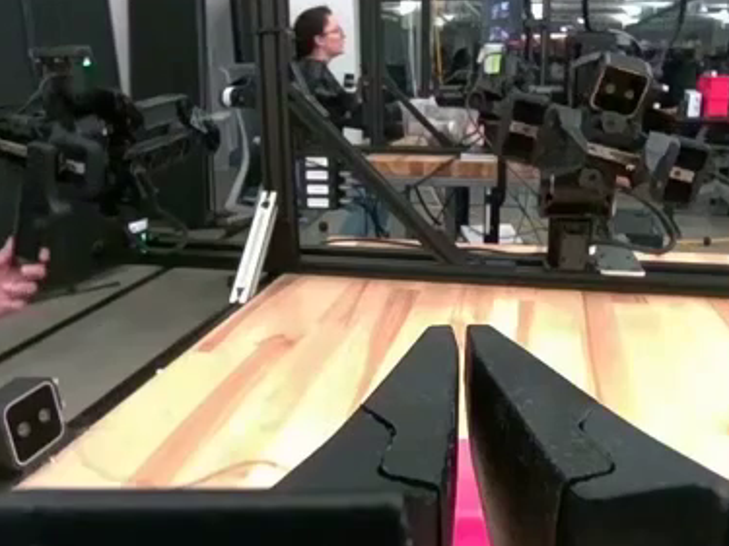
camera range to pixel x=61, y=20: 309.3 centimetres.
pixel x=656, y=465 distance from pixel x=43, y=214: 67.1 centimetres.
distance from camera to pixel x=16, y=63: 283.8 centimetres.
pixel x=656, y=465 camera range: 6.0 centimetres.
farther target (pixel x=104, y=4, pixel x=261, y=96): Pixel x=104, y=4.
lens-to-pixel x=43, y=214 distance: 63.6 centimetres.
